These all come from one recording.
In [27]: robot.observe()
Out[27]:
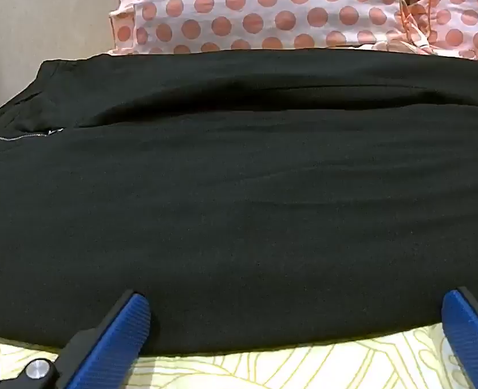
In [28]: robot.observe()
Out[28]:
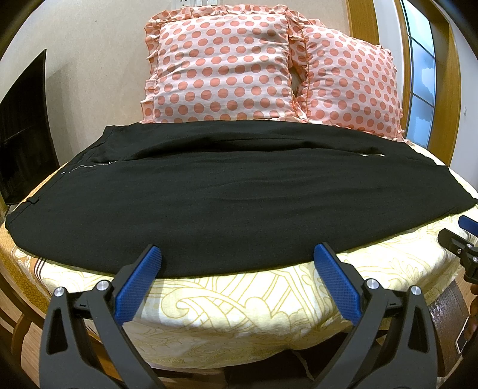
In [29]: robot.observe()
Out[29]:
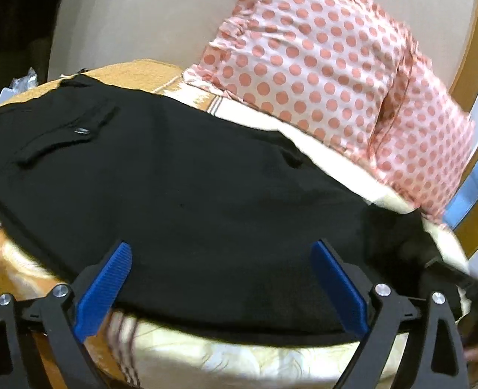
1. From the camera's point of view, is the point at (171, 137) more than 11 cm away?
Yes.
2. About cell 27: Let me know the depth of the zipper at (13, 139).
About 29.5 cm.
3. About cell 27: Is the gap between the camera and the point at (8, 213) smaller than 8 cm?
No.
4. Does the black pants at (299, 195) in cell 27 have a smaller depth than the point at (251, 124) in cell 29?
Yes.
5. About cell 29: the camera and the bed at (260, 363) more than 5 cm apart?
Yes.
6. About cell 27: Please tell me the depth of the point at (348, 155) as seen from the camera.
About 18.4 cm.
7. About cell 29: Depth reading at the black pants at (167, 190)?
About 16.1 cm.
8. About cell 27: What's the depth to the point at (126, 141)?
About 23.7 cm.
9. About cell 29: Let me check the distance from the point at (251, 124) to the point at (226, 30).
About 29.9 cm.
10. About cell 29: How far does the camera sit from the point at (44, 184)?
About 10.5 cm.
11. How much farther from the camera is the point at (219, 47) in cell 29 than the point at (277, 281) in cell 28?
37.1 cm.
